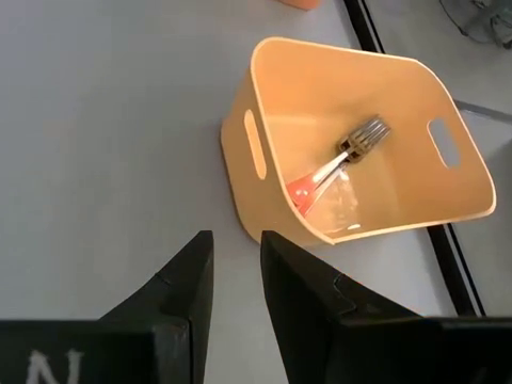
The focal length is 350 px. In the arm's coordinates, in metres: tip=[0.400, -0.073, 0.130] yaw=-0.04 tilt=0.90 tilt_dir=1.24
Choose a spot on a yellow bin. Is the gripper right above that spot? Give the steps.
Yellow bin: pixel (316, 86)
Where the gripper would land: (156, 309)
Error right in the image ≈ 0.111 m
Error up in the image ≈ 0.179 m
Image right, in the arm's axes = (cos(yaw), sin(yaw)) = (cos(-0.04), sin(-0.04)) = (0.999, -0.040)
Image up, in the arm's axes = (-sin(yaw), cos(yaw)) = (0.040, 0.999)
Move = error right × image right + error up × image up = 0.111 × (0.999, -0.040) + 0.179 × (0.040, 0.999) = (0.118, 0.174) m
Target = tip + move = (0.400, -0.073) + (0.118, 0.174) = (0.518, 0.101) m
Distance to move = √(0.118² + 0.174²) = 0.210 m
Lined up (within 0.02 m)? 0.210 ≥ 0.02, so no
